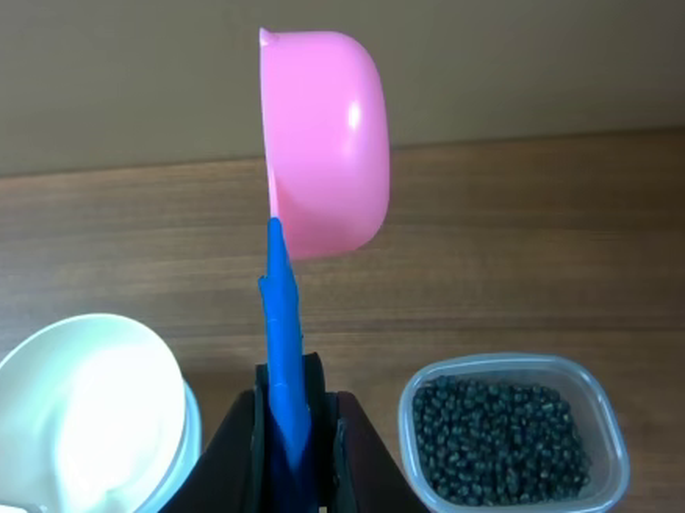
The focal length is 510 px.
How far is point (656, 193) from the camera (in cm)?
57.2
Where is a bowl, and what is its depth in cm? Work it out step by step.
Pixel: (549, 371)
Edge pixels: (399, 433), (620, 433)
Span in pixels = 620 - 399 = 221 px
Physical span: about 16.3 cm
Distance = focal length * physical span / span in pixels = 510 * 16.3 / 221 = 37.6 cm
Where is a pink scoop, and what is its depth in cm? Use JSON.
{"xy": [321, 143], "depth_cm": 11.5}
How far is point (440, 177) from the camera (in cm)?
60.4
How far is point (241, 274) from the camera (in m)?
0.55
